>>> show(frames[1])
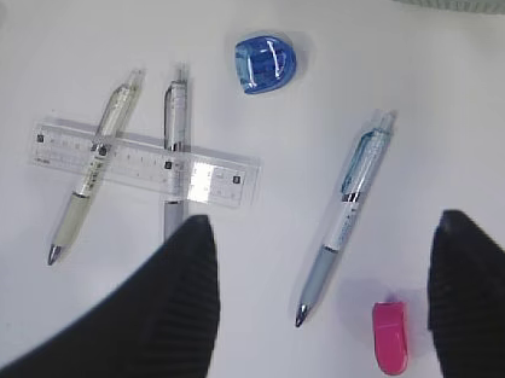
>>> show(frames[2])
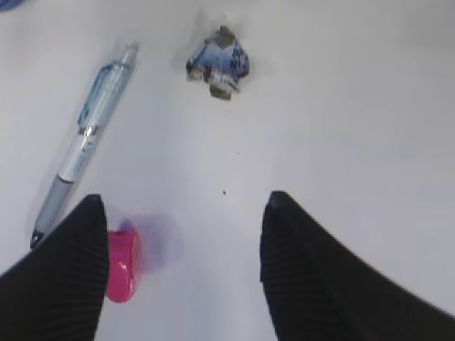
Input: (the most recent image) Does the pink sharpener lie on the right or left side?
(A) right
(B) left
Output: (B) left
